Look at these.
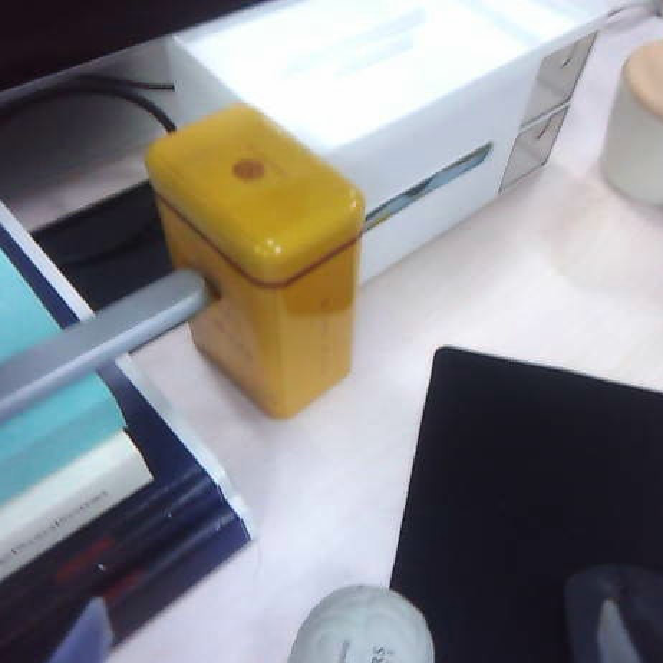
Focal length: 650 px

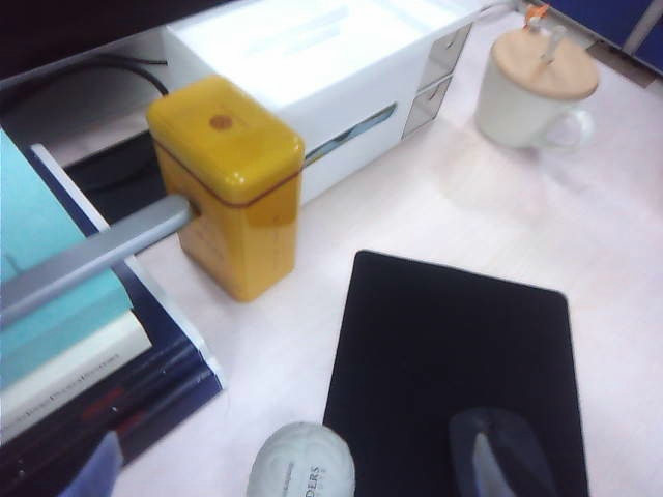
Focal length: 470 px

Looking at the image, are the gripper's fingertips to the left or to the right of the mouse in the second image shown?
left
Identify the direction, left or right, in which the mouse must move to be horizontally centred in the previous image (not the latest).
left
